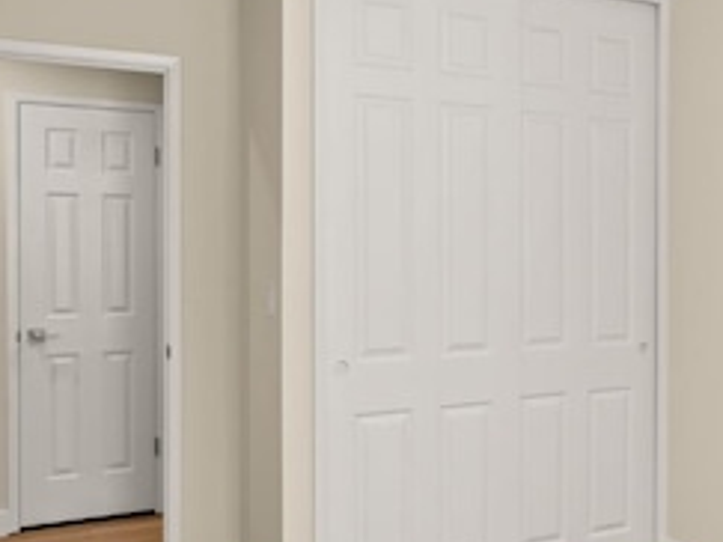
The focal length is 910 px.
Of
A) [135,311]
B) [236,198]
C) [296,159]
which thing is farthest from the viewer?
[135,311]

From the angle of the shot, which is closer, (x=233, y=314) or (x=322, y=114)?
(x=322, y=114)

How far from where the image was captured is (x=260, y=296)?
3.54 metres

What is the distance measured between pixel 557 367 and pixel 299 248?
118 centimetres

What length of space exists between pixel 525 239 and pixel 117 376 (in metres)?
2.44

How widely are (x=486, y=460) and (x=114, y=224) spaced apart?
2434mm

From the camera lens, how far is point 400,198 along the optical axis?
133 inches

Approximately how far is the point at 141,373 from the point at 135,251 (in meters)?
0.64

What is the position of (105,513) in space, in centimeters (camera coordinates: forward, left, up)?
(493, 126, -123)

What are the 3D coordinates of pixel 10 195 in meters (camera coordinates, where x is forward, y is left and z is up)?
(4.75, 1.65, 0.37)

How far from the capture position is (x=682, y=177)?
144 inches

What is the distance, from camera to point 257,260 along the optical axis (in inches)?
141

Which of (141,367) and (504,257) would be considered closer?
(504,257)

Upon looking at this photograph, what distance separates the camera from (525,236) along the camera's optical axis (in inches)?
141

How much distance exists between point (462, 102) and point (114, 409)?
2.60 metres

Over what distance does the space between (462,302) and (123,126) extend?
2304 millimetres

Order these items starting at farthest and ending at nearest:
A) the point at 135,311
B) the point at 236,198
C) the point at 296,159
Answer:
the point at 135,311 → the point at 236,198 → the point at 296,159

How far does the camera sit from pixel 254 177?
362cm

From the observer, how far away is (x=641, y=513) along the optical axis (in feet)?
12.5

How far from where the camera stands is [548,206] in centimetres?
362

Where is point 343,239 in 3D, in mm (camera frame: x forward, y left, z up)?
(3303, 46, 113)

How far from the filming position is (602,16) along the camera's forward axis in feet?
12.2

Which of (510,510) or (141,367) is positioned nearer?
(510,510)
